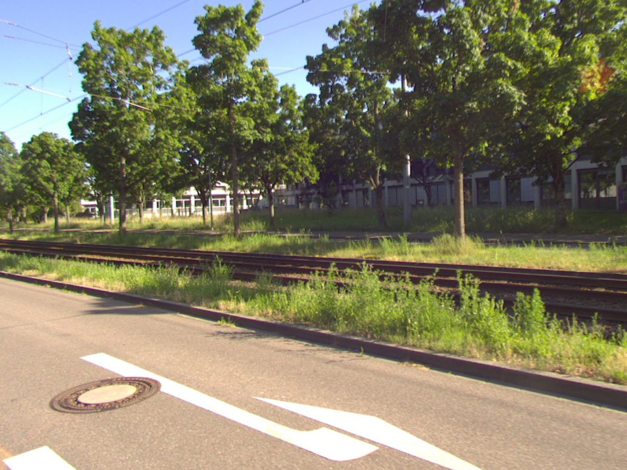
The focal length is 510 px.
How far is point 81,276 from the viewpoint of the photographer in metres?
12.3

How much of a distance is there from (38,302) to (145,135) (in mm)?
19965

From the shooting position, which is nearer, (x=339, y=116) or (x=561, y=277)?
(x=561, y=277)

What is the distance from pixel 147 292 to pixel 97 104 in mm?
23185

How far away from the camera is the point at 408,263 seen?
47.6 ft

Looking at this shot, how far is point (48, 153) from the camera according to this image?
38.3m

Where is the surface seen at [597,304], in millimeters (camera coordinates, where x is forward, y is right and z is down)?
(8241, 4755, 1138)

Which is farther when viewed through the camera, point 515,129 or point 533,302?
point 515,129

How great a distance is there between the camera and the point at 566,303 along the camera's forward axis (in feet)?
27.7

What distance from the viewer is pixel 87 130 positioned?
33035 mm

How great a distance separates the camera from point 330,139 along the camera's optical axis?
31598mm

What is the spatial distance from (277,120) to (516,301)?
16768 mm

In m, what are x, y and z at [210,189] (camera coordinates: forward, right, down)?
(45.24, -8.96, -3.93)

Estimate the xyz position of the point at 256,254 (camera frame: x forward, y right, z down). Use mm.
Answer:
(19664, -2132, 726)

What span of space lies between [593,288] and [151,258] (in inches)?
619

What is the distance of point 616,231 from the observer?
76.4 feet

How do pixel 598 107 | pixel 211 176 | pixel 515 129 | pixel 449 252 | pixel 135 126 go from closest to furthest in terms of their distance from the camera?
pixel 515 129
pixel 449 252
pixel 598 107
pixel 135 126
pixel 211 176

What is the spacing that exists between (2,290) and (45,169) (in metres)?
30.7

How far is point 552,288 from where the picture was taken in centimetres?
929

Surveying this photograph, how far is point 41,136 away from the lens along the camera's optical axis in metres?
40.6

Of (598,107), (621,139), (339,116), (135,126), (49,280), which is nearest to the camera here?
(49,280)

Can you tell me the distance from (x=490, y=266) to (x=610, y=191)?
37.9 meters
